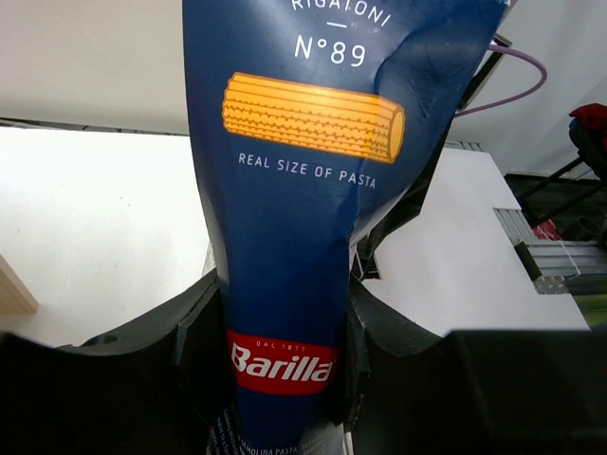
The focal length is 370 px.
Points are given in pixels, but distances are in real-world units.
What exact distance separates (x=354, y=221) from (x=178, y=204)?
0.663m

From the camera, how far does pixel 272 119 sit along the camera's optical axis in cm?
8.7

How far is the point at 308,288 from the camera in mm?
102

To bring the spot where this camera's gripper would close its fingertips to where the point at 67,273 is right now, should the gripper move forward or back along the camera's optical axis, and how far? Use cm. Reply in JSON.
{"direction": "forward", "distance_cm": 43.5}

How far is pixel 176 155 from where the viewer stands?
0.782 meters

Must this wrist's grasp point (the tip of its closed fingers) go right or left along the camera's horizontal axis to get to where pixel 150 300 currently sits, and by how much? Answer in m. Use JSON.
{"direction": "left", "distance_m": 0.228}

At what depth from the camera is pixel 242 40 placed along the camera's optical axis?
0.083m

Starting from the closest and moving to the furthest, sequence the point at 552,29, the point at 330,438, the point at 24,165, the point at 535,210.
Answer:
1. the point at 330,438
2. the point at 24,165
3. the point at 552,29
4. the point at 535,210

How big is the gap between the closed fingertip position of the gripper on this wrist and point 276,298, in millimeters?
47

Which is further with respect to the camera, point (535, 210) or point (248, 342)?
point (535, 210)

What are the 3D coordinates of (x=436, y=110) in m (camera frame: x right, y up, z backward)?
(0.034, 0.030, -0.091)

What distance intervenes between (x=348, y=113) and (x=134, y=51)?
2.432 feet

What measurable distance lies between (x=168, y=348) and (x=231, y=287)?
3.0 cm

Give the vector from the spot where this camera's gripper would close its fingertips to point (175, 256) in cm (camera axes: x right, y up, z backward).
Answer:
(-20.5, -2.7, -49.9)

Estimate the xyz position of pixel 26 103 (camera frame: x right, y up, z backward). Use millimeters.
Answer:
(-536, 252, -729)

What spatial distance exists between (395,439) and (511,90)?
1.156 meters

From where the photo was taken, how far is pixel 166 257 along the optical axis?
2.110 feet

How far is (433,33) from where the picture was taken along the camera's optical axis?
0.082 m

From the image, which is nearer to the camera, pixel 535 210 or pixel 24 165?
pixel 24 165

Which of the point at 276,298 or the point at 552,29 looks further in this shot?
the point at 552,29

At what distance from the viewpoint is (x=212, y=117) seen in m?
0.090

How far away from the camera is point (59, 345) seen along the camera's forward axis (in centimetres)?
52.4

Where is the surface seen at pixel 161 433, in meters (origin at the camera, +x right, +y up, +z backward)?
(-0.028, -0.042, -0.076)

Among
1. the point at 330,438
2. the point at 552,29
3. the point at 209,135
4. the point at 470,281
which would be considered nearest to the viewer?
the point at 209,135

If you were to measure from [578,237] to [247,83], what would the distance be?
1.098 m

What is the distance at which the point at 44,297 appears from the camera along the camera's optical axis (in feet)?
1.823
